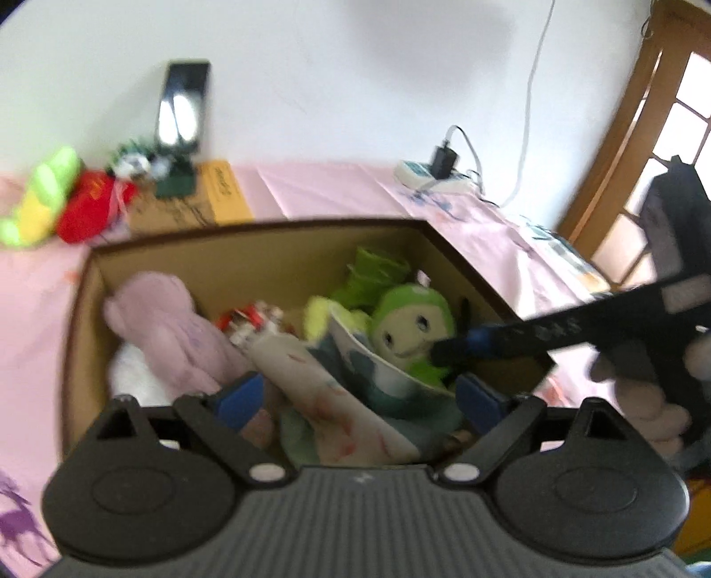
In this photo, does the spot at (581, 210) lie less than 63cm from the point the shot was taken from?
no
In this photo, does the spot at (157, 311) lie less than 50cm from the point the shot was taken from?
yes
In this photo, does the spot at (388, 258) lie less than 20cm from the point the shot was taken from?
no
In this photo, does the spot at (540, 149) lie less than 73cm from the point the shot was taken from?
no
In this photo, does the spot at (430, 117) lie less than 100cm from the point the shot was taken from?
yes
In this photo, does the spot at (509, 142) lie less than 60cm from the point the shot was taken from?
no
